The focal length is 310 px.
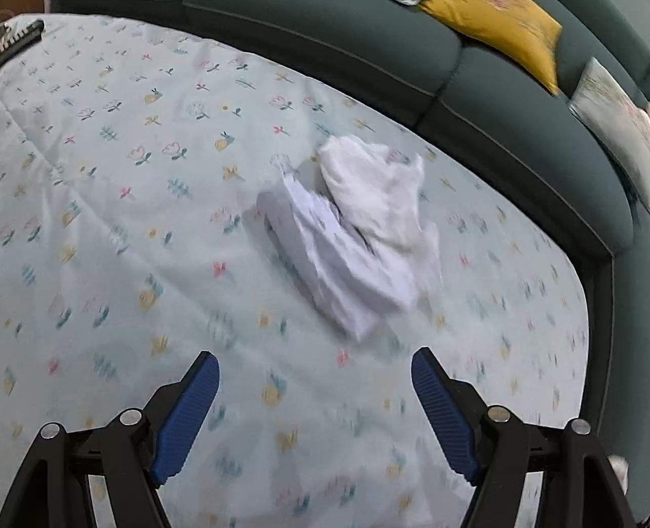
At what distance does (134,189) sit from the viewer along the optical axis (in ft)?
0.640

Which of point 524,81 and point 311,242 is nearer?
point 311,242

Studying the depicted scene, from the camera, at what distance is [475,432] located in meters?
0.068

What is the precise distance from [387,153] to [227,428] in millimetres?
251

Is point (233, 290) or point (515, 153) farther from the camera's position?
point (515, 153)

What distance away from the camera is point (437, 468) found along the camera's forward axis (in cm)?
17.8

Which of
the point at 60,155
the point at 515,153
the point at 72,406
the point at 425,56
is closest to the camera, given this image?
the point at 72,406

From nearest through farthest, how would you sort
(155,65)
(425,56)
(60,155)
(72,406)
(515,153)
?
1. (72,406)
2. (60,155)
3. (155,65)
4. (425,56)
5. (515,153)

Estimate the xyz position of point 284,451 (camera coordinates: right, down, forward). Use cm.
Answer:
(-2.3, 11.2, 16.1)

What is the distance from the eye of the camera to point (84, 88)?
8.45 inches

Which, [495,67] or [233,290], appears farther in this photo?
[495,67]

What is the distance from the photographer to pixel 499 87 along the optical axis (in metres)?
0.536

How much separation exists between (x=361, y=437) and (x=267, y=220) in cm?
15.9

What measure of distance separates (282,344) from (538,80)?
0.889m

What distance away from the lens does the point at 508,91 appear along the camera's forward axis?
0.537 metres

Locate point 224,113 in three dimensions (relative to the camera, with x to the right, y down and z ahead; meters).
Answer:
(-0.087, -0.133, 0.242)

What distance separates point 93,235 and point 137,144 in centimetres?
8.6

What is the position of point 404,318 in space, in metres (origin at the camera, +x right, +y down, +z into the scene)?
(0.056, 0.038, 0.214)

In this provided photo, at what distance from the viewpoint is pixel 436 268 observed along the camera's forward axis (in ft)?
0.778

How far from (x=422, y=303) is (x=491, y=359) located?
8.0 centimetres

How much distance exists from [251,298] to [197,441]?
0.096 metres

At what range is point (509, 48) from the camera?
55.2 cm

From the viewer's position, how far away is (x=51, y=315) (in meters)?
0.146
